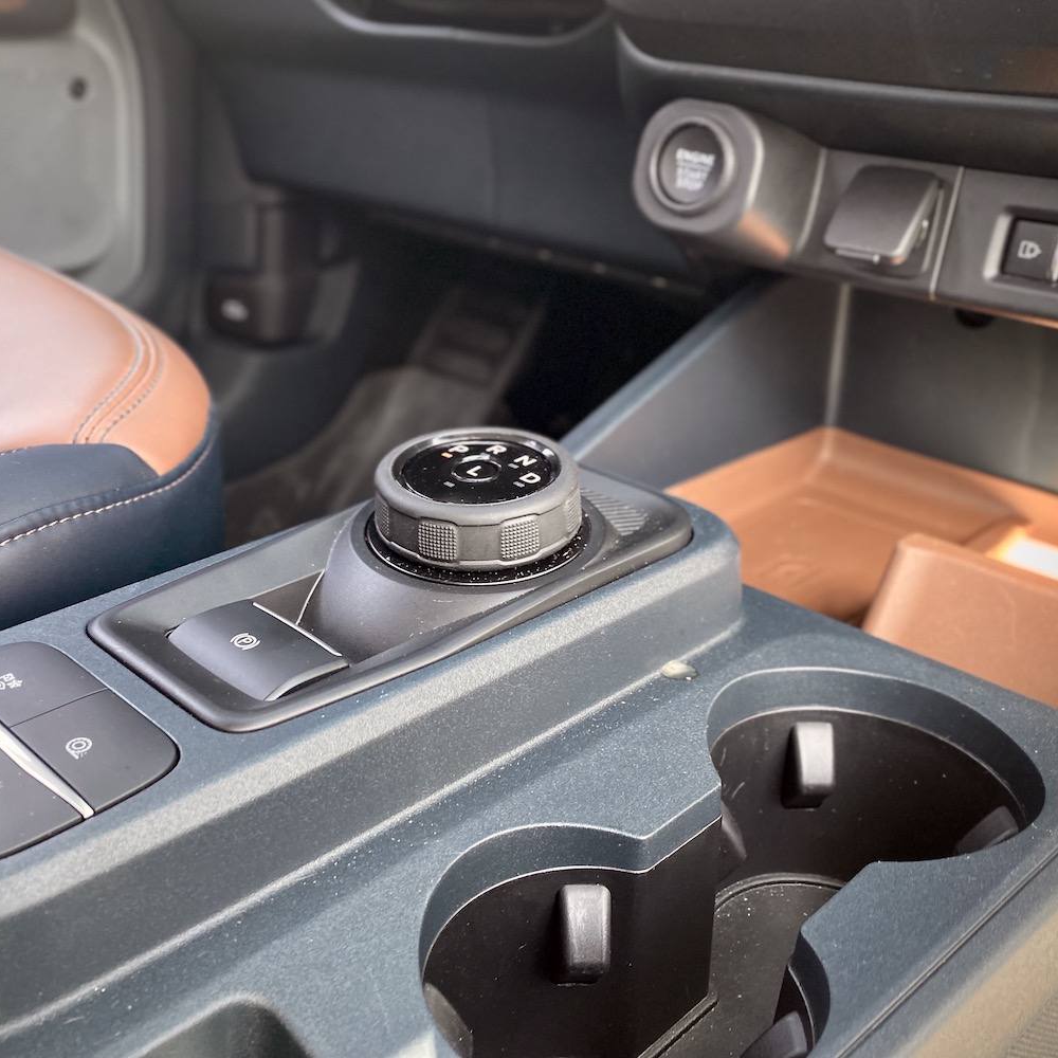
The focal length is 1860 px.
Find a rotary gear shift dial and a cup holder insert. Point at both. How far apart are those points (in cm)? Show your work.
Rotary gear shift dial: at (476, 502), depth ≈ 49.5 cm
Cup holder insert: at (852, 795), depth ≈ 54.1 cm
Offset in the image plane ≈ 14.0 cm
Depth offset = 54.1 - 49.5 = 4.6 cm
Total distance = √(offset in the image plane² + depth offset²) = √(14.0² + 4.6²) = 14.7 cm
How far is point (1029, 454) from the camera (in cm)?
71.1
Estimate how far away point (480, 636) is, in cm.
47.7
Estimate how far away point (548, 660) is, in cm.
48.4
